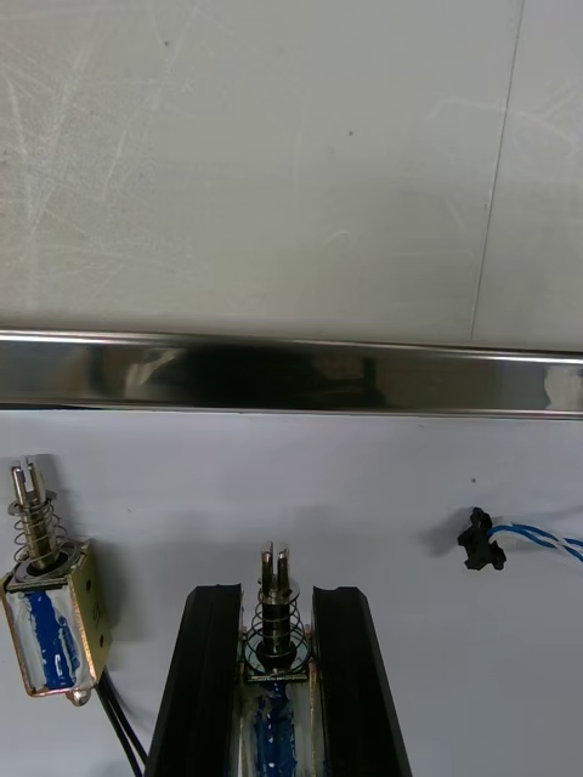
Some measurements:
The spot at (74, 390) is 3.0 cm above the table.
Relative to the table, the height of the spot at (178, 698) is 4.3 cm.
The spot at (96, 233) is 0.0 cm above the table.
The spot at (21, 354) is 3.0 cm above the table.
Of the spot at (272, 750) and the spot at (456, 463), the spot at (456, 463) is lower.
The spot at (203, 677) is 4.0 cm above the table.
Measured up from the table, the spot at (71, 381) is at 3.0 cm.
